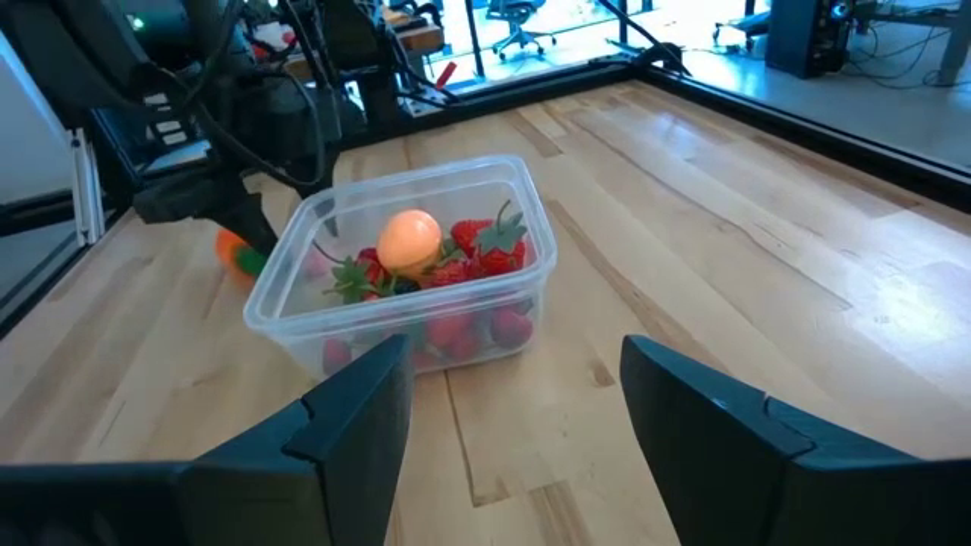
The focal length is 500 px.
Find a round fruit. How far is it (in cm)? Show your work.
Position in the image: (408, 240)
Edges: (382, 229), (440, 258)
Apparent size = √((440 − 382)² + (258 − 229)²) = 65 px
Actual size ≈ 4.1 cm
Distance = focal length × actual size ÷ apparent size = 500 × 4.1 ÷ 65 = 31.5 cm
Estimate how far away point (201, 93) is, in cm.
31.3
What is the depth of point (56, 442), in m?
0.303
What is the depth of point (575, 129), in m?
0.595
